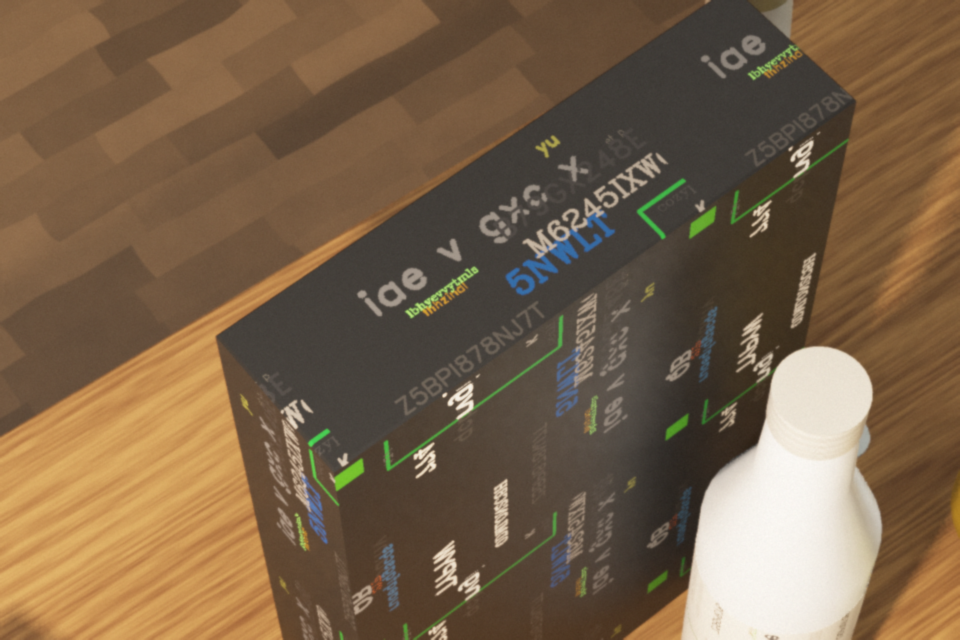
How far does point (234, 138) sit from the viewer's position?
5.806ft

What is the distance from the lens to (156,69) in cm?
180.2

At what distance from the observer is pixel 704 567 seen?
2.628 feet

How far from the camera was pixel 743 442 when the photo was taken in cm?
84.7

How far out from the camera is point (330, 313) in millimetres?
656

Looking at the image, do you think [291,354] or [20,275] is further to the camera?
[20,275]

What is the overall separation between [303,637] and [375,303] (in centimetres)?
18.9

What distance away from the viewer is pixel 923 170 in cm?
102.8

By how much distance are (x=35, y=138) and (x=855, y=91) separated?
87.7 cm

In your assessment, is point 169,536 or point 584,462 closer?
point 584,462

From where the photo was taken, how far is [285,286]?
1.00 meters

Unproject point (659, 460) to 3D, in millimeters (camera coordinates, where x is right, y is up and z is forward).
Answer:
(60, -47, 800)

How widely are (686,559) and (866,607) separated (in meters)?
0.08

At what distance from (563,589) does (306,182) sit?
3.126 ft

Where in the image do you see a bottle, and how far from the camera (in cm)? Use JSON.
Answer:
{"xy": [790, 515], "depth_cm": 75.3}

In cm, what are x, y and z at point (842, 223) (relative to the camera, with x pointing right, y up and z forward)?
(15.4, 4.1, 101.5)

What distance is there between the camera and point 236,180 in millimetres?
1751

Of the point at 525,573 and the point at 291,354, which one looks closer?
the point at 291,354
